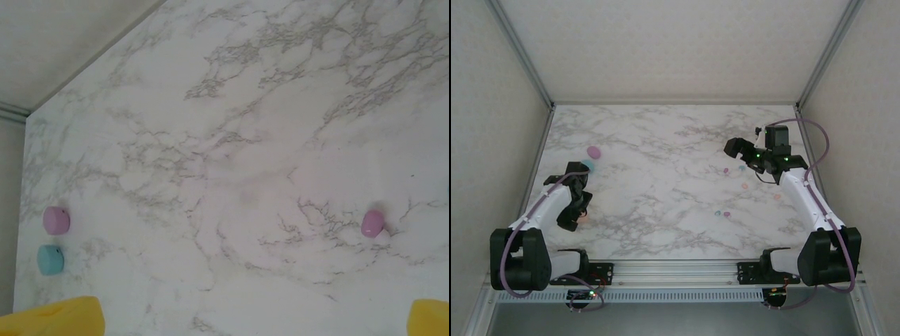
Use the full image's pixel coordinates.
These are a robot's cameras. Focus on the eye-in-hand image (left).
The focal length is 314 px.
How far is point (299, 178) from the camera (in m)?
0.29
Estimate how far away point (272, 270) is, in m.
0.29
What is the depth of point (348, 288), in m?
0.25
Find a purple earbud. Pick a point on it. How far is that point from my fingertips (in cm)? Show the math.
Where the fingertips would meet: at (255, 311), depth ~ 9.3 cm
Purple earbud: at (372, 223), depth ~ 23.2 cm
Forward = object depth - fingertip depth = 23.2 - 9.3 = 13.9 cm
Right of the fingertips ~ 8.8 cm
Down from the fingertips ~ -1.2 cm
Straight-line distance = sqrt(forward**2 + right**2 + down**2) = sqrt(13.9**2 + 8.8**2 + (-1.2)**2) = 16.5 cm
